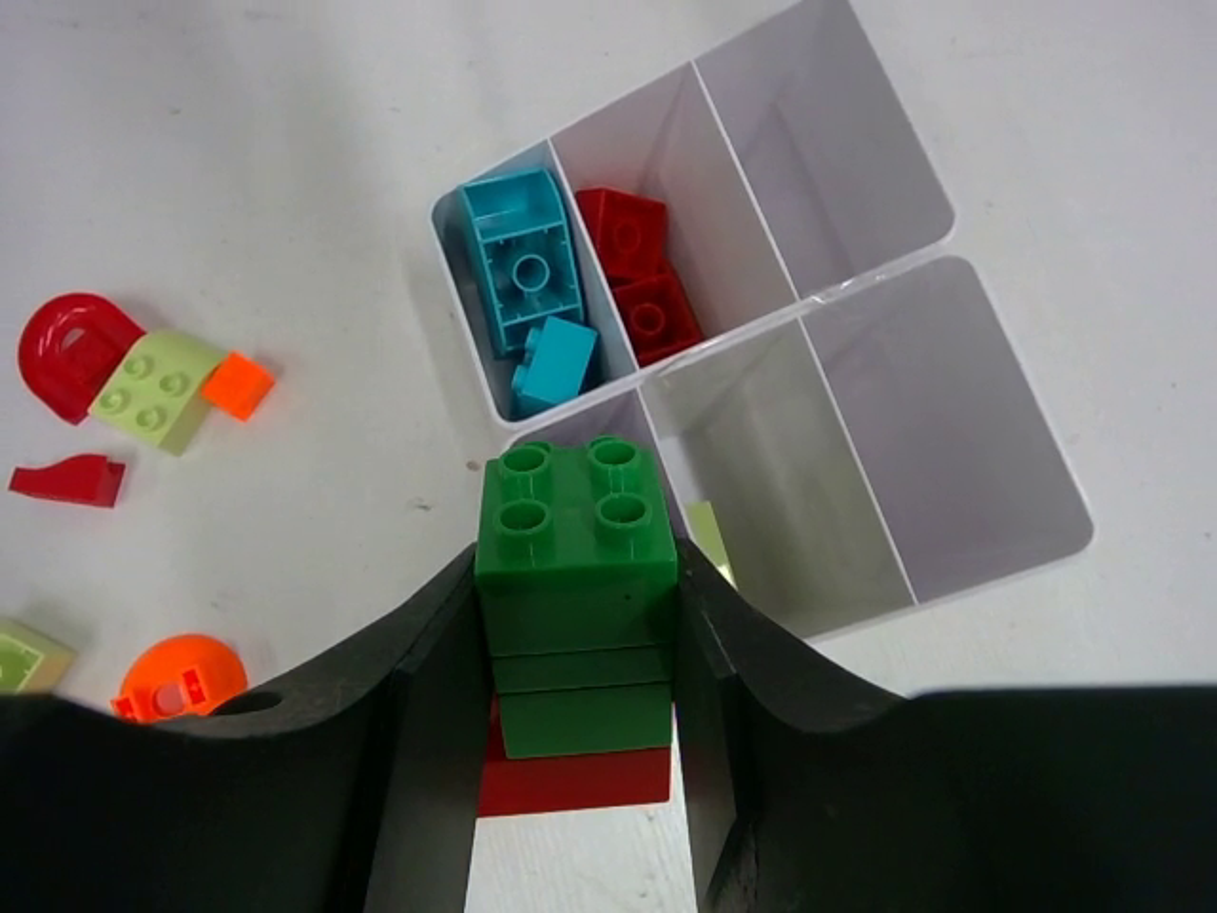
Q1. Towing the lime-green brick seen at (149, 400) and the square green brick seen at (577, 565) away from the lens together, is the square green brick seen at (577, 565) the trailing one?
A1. yes

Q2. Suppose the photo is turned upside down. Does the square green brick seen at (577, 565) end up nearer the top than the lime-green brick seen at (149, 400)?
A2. yes

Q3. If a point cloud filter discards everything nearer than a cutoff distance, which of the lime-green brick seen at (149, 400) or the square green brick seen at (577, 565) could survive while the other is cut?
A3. the lime-green brick

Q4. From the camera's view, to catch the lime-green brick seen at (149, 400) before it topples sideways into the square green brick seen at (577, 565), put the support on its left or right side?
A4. right

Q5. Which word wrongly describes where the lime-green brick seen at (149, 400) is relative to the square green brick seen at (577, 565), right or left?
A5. right

